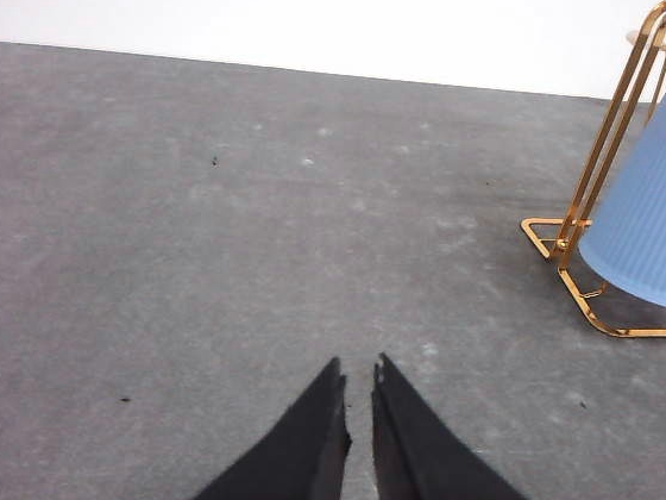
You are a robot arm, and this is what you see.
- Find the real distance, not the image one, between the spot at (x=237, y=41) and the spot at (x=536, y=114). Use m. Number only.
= 0.377
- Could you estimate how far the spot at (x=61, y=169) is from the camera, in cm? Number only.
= 41.7
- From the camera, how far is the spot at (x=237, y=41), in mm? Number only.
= 671
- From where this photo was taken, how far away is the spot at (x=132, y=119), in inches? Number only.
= 20.1
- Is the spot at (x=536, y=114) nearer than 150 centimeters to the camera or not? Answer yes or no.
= yes
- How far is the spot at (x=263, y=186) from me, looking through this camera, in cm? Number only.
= 42.8
